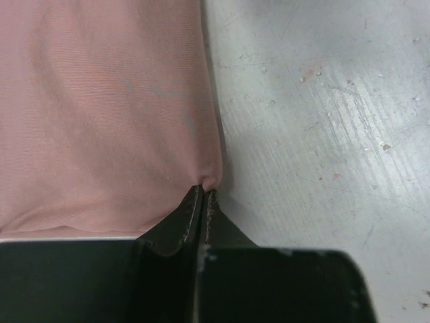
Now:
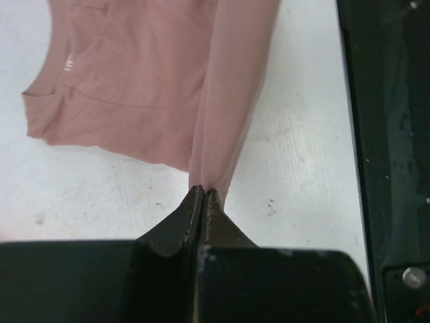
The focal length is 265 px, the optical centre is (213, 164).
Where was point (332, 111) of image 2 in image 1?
out of view
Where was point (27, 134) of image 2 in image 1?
out of view
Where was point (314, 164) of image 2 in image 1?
out of view
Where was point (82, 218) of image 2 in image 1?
out of view
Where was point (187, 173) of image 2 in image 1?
hidden
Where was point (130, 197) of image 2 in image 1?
hidden
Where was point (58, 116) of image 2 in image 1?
out of view
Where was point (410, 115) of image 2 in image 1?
out of view
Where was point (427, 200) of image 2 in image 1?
out of view
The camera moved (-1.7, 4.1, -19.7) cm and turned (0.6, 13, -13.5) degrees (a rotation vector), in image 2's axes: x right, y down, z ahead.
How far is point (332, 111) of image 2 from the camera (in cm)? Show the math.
In image 1: out of view, so can't triangulate
Depth by eye ≈ 33.5 cm
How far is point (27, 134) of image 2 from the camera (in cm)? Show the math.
In image 1: out of view, so can't triangulate
Depth by eye ≈ 35.5 cm
